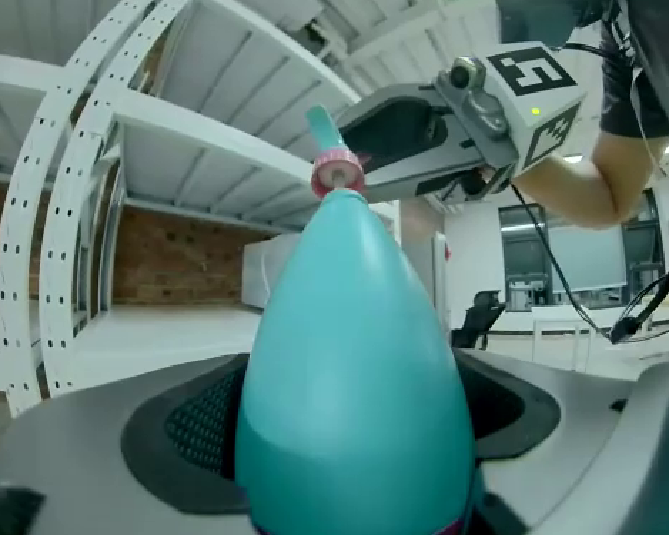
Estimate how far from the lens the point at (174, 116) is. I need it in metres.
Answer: About 0.283 m from the camera.
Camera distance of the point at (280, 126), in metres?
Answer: 0.892 m or so.
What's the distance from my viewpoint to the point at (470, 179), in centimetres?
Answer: The depth is 15.7 cm.
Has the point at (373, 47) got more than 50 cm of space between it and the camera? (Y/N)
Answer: Y
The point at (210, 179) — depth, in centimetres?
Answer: It's 57.9 cm away.
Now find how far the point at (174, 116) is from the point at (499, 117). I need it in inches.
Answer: Estimated: 18.4 in.
